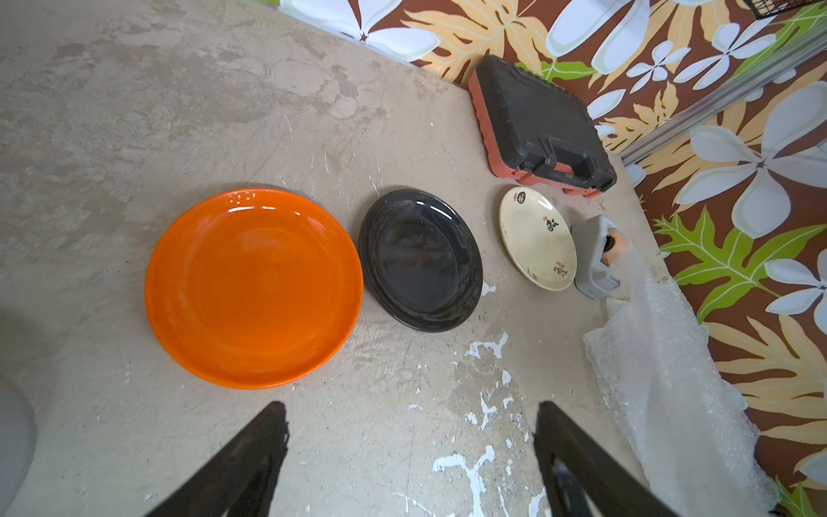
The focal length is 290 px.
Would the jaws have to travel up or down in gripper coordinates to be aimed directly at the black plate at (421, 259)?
down
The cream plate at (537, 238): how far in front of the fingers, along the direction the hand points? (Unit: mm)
about 342 mm
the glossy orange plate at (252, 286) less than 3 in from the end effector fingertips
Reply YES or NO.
NO
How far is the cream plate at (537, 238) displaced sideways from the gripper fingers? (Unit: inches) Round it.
8 in right
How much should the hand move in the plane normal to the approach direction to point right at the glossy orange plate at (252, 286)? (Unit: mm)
127 mm left, 36 mm down
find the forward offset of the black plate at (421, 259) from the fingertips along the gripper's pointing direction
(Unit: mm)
about 217 mm
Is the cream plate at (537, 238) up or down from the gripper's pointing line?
down
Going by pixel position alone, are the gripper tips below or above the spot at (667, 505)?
above
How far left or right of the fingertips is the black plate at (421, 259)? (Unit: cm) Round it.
1 cm right
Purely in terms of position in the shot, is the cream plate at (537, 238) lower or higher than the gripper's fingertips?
higher
